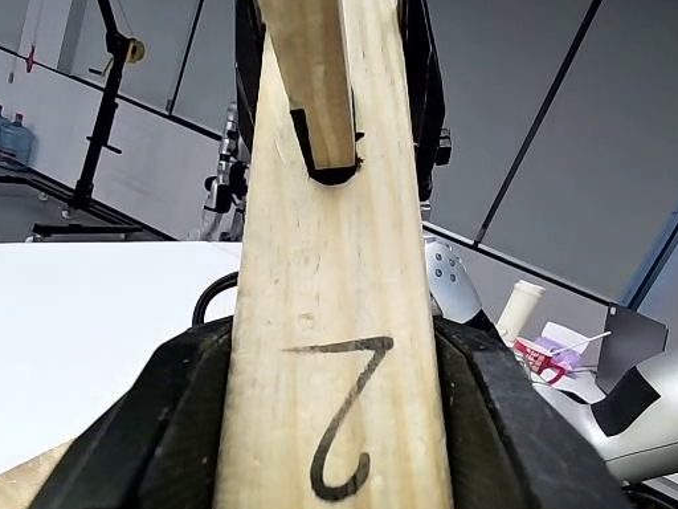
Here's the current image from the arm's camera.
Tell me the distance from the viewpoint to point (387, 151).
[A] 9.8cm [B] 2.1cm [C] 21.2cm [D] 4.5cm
[A] 9.8cm
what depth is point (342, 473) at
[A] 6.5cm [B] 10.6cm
[A] 6.5cm
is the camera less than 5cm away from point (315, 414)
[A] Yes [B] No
[B] No
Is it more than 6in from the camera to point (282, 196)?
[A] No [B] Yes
[A] No
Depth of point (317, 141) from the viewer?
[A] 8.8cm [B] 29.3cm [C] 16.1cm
[A] 8.8cm
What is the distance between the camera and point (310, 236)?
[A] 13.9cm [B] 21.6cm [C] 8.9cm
[C] 8.9cm
